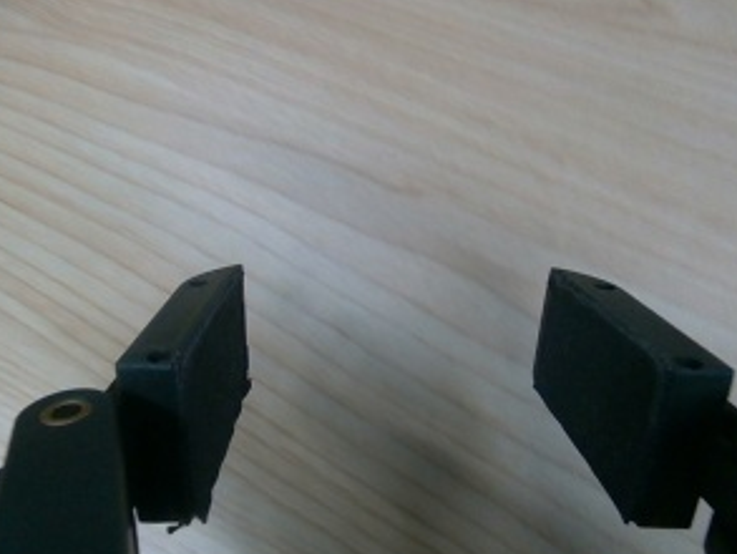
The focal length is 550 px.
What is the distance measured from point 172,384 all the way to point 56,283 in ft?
0.292

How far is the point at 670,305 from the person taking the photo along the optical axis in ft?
0.450

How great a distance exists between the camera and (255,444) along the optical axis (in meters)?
0.123

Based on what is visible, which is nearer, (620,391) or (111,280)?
(620,391)

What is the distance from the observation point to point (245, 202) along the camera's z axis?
5.73 inches

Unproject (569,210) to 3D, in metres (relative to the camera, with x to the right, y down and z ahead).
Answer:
(0.052, -0.017, 0.146)

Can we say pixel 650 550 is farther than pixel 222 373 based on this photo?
Yes

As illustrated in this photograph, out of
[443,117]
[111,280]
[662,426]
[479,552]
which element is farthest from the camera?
[443,117]

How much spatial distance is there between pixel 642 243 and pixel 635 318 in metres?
0.071

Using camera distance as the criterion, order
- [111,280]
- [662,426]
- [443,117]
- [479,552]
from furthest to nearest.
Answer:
[443,117] → [111,280] → [479,552] → [662,426]

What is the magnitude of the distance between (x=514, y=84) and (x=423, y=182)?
43mm

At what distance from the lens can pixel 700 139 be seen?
155 mm

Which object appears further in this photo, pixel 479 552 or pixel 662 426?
pixel 479 552

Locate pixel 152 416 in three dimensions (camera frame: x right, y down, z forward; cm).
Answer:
(-2.8, 1.8, 6.8)

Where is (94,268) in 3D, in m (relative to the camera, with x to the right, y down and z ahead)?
(-0.071, -0.002, 0.138)

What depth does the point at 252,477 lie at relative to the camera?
120 mm

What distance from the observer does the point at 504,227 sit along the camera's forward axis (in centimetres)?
14.4

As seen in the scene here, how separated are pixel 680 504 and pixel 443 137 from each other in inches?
4.26

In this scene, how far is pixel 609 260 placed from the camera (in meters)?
0.141

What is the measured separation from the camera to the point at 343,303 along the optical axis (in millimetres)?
135

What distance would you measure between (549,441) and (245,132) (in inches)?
4.44

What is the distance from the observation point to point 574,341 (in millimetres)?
89

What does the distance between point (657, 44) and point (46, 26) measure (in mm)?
189
